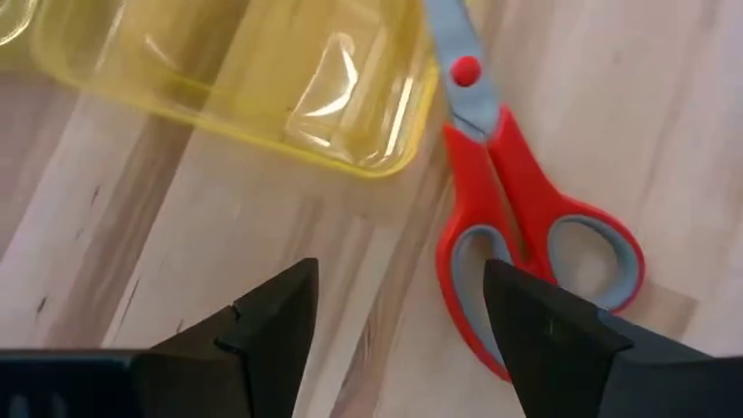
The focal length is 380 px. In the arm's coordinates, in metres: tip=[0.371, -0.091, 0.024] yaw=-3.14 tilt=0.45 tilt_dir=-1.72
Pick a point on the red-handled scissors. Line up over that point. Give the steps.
Red-handled scissors: at (510, 199)
Spot straight below the gripper: (394, 270)
Gap right in the picture ≈ 0.043 m
Gap up in the picture ≈ 0.027 m
Picture right, in the arm's axes = (cos(yaw), sin(yaw)) = (cos(-3.14), sin(-3.14)) = (-1.000, -0.002)
Picture up, in the arm's axes = (-sin(yaw), cos(yaw)) = (0.002, -1.000)
Move = gap right · picture right + gap up · picture up = 0.043 · (-1.000, -0.002) + 0.027 · (0.002, -1.000) = (-0.043, -0.027) m
New position = tip + move = (0.371, -0.091) + (-0.043, -0.027) = (0.328, -0.118) m
Length of the move = √((-0.043)² + (-0.027)²) = 0.051 m
Lined up to begin with (within 0.02 m)? 0.051 ≥ 0.02, so no
